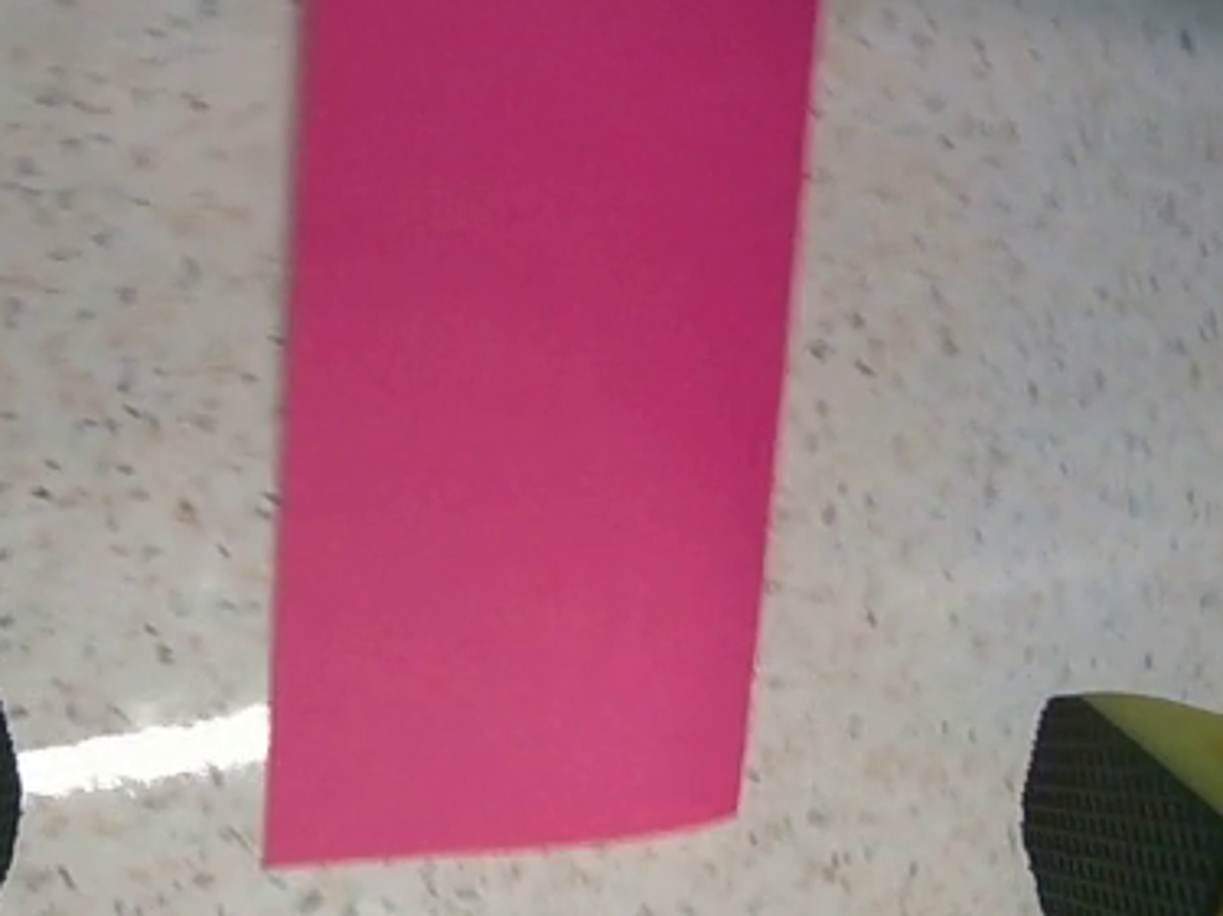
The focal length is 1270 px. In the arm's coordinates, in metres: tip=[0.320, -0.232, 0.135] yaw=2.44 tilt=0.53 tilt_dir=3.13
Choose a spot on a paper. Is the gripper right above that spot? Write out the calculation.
Paper: pixel (546, 301)
Going straight down, the gripper lands at: (208, 391)
Error right in the image ≈ 0.060 m
Error up in the image ≈ 0.011 m
Image right, in the arm's axes = (cos(yaw), sin(yaw)) = (cos(2.44), sin(2.44)) = (-0.764, 0.645)
Image up, in the arm's axes = (-sin(yaw), cos(yaw)) = (-0.645, -0.764)
Move = error right × image right + error up × image up = 0.060 × (-0.764, 0.645) + 0.011 × (-0.645, -0.764) = (-0.053, 0.030) m
Target = tip + move = (0.320, -0.232) + (-0.053, 0.030) = (0.267, -0.202) m
Length of the move = √((-0.053)² + 0.030²) = 0.061 m
Lined up (within 0.02 m)? 0.061 ≥ 0.02, so no
